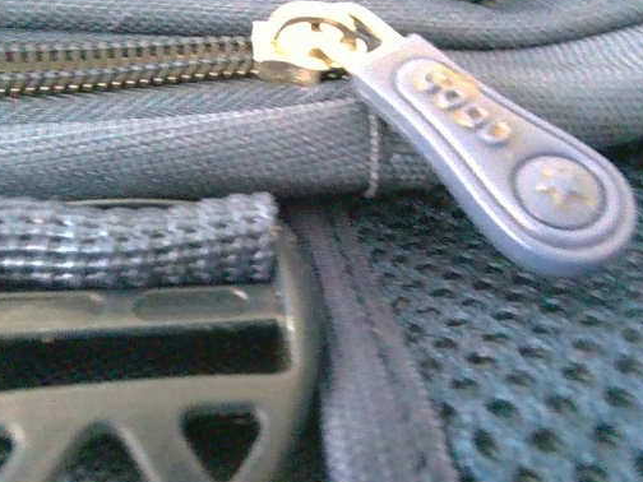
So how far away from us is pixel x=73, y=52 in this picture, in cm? 12.4 centimeters.
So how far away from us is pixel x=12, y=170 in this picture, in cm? 11.0 centimeters.
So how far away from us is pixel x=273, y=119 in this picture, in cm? 11.4 centimeters.
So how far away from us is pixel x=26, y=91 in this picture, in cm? 12.2 centimeters.
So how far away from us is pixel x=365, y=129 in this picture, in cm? 11.6 centimeters.
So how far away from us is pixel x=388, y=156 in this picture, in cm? 11.8 centimeters.
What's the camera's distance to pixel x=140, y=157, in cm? 11.0 centimeters.
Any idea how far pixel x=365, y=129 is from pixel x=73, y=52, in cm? 7.5 centimeters.
